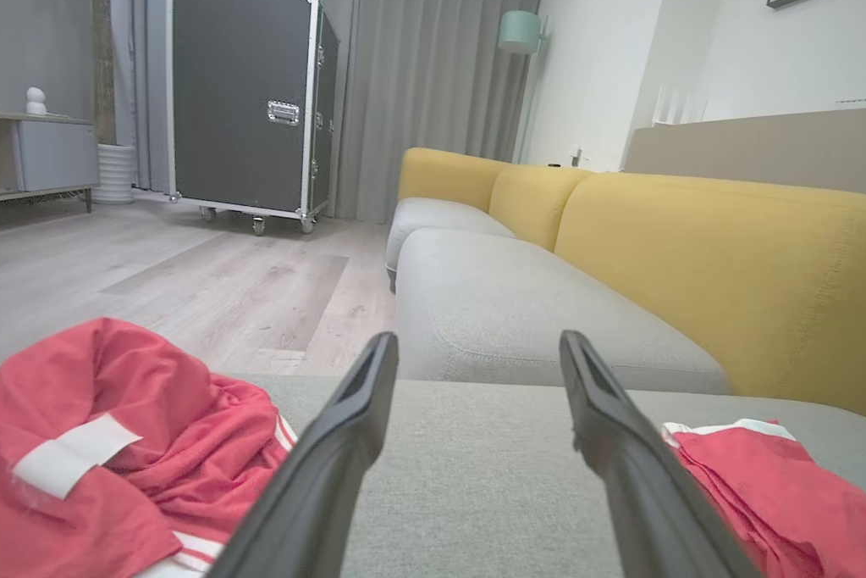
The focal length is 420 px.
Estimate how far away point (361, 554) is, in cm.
22.3
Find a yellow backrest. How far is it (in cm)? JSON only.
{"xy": [790, 273], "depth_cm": 71.2}
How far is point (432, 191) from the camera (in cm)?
274.0
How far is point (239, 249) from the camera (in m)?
2.061
